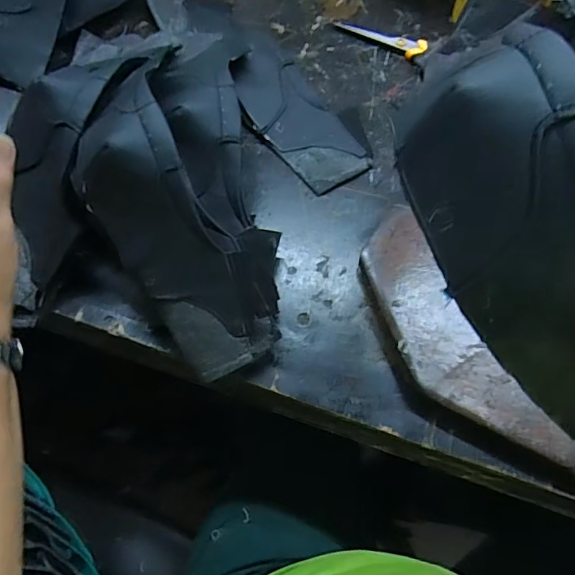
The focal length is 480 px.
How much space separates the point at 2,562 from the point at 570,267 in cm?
36.4

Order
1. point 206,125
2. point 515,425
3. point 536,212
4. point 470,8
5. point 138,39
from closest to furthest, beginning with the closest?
1. point 536,212
2. point 515,425
3. point 206,125
4. point 470,8
5. point 138,39

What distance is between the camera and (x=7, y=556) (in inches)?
12.07

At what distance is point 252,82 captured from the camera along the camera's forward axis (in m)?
0.493

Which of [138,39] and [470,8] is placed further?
[138,39]

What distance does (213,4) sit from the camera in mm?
582

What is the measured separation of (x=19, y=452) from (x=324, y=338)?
0.796 ft

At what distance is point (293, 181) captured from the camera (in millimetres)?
474

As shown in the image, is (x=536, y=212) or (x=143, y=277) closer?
(x=536, y=212)

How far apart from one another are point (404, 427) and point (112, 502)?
2.916 feet

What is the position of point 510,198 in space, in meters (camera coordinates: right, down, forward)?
(0.095, -0.038, 0.204)

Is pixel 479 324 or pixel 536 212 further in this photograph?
pixel 479 324

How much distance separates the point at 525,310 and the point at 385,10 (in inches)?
19.34

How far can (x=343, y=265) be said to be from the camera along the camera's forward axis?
43.3cm

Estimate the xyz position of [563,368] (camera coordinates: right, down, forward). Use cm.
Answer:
(13.3, 3.9, 23.2)

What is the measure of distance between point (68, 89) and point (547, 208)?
371mm

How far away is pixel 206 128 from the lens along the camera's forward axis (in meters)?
0.405

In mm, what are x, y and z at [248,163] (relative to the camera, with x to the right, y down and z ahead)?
(-40, -125, 484)

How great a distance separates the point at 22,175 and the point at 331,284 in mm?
282

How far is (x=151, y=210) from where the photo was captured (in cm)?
35.7

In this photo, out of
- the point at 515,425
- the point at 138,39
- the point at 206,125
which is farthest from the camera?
the point at 138,39

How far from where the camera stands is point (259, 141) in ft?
1.622

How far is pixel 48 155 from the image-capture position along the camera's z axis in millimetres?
401
